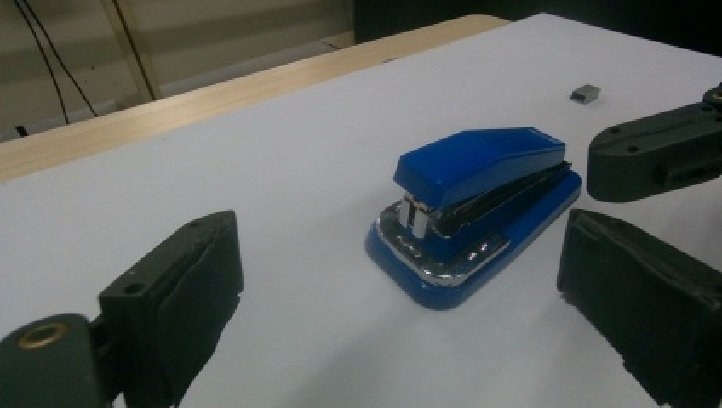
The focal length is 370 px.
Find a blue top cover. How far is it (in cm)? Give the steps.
Position in the image: (474, 160)
Edge pixels: (467, 131), (490, 190)
Apparent span = sqrt((490 - 467)^2 + (190 - 131)^2) = 63 px
Physical span: about 2.8 cm
Depth = focal length * physical span / apparent span = 370 * 2.8 / 63 = 16.4 cm
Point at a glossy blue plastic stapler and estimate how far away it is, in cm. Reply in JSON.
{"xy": [489, 182], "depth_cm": 16.2}
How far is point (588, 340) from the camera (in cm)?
15.6
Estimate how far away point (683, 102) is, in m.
0.315
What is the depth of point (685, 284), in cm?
6.0
